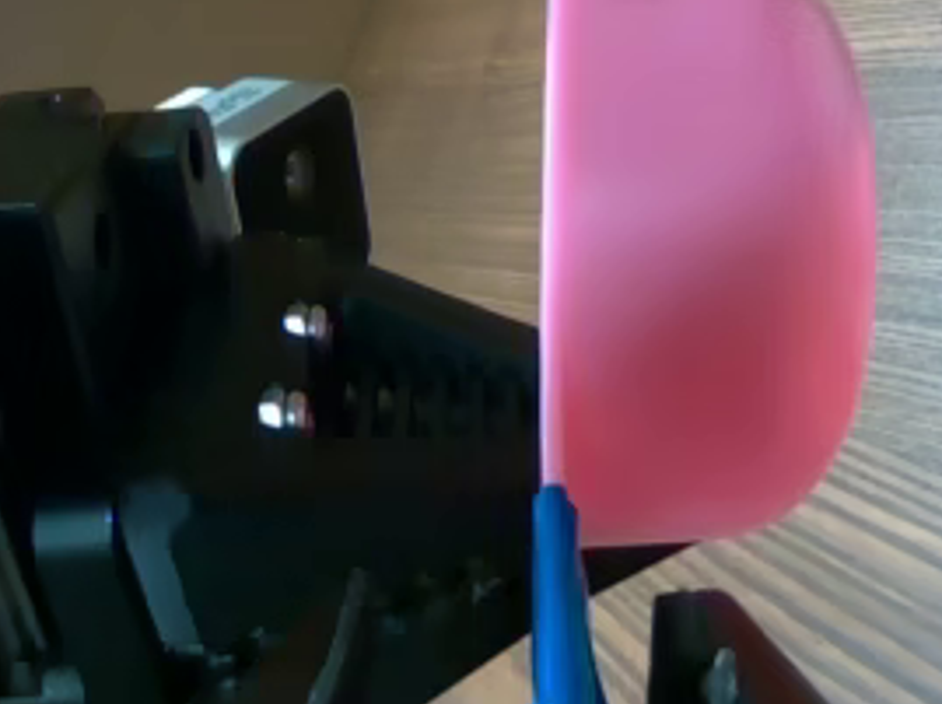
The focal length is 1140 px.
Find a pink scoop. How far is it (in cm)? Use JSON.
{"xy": [705, 215], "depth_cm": 11.4}
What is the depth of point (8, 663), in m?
0.125
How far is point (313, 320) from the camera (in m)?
0.154
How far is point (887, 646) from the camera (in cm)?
29.7
